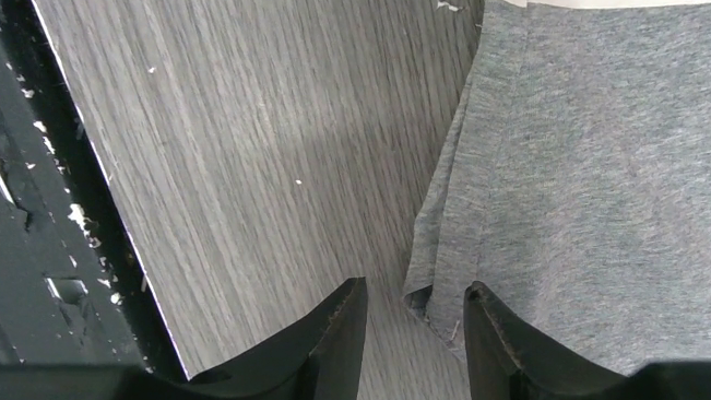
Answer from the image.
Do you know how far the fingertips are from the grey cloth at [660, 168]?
approximately 9.7 cm
